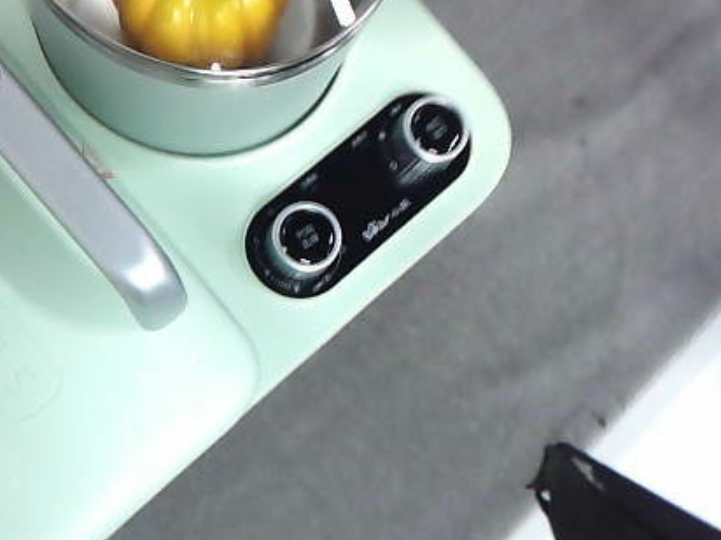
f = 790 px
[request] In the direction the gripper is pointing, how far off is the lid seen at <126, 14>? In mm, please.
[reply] 252
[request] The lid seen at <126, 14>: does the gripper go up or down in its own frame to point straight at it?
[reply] up
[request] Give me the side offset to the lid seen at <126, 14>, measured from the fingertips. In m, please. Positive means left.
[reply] 0.057
